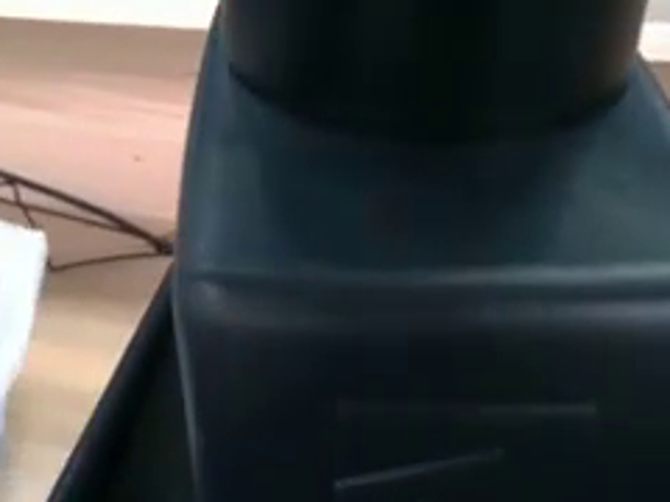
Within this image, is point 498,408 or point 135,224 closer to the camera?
point 498,408

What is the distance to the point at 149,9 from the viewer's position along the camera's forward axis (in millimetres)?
504

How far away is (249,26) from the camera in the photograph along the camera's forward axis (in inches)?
2.66

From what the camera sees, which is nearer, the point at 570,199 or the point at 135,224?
the point at 570,199

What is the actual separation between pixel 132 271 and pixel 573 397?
1.788ft

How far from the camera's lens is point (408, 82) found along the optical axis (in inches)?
2.48

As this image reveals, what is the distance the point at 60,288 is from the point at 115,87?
153 mm

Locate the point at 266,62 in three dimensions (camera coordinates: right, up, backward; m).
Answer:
(-0.005, 0.013, -0.067)

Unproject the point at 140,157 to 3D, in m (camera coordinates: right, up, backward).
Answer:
(-0.138, 0.064, -0.648)

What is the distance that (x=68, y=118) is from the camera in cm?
64.4

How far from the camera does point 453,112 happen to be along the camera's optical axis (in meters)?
0.064

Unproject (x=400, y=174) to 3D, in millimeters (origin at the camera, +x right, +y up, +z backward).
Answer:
(4, 5, -63)

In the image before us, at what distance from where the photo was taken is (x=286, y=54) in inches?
2.58

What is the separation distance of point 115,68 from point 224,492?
594mm

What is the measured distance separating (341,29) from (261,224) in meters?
0.015

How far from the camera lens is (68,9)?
1.678 feet

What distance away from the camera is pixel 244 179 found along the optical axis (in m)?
0.063

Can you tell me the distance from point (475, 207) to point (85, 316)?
494 mm

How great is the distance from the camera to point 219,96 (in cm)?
7.3
